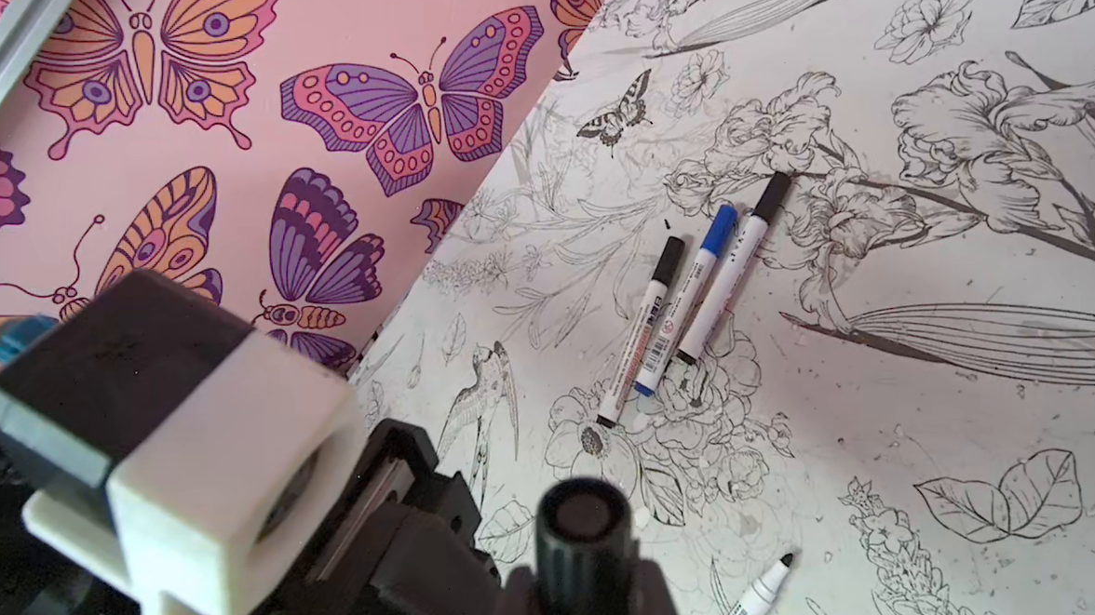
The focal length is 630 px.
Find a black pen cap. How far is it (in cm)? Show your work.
Pixel: (586, 515)
Edges: (541, 613), (628, 611)
Span in pixels = sqrt((628 - 541)**2 + (613 - 611)**2) = 87 px
Physical span ~ 1.1 cm
Distance = focal length * physical span / span in pixels = 630 * 1.1 / 87 = 8.0 cm
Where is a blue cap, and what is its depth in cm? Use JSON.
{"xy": [728, 213], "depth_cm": 44.1}
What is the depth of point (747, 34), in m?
0.522
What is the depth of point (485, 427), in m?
0.524
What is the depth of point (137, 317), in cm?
10.2
